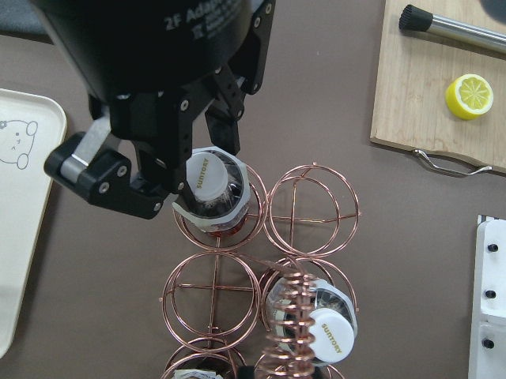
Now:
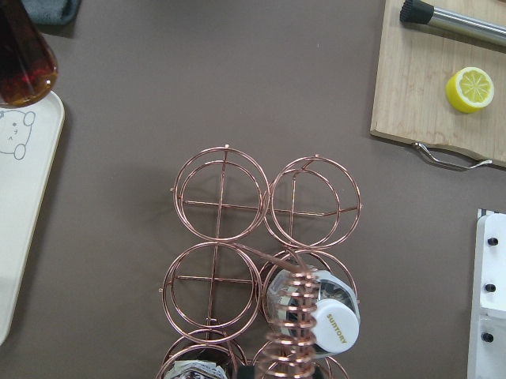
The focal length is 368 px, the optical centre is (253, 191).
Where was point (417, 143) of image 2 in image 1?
[416, 150]
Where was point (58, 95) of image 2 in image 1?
[60, 105]
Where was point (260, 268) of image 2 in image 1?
[260, 277]
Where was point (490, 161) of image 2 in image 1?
[490, 167]
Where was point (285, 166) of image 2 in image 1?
[284, 174]
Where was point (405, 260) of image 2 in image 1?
[406, 266]
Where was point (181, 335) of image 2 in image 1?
[181, 344]
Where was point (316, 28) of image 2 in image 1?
[316, 35]
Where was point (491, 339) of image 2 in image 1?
[491, 346]
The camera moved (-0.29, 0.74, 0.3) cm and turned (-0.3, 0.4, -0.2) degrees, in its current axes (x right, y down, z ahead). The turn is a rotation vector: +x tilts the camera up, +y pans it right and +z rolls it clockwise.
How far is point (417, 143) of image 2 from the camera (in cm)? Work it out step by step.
In image 1: (416, 150)
Lens distortion: small
With the camera's turn undone = (416, 150) rotated by (0.3, -0.4, 0.2) degrees = (413, 149)
Shift in y = 149 - 143 = 6 px, too small to triangulate
Depth ≈ 48.9 cm
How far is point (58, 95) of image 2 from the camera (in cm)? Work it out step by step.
In image 1: (60, 105)
Lens distortion: small
With the camera's turn undone = (60, 105) rotated by (0.3, -0.4, 0.2) degrees = (57, 102)
Shift in y = 102 - 95 = 7 px, too small to triangulate
Depth ≈ 44.1 cm
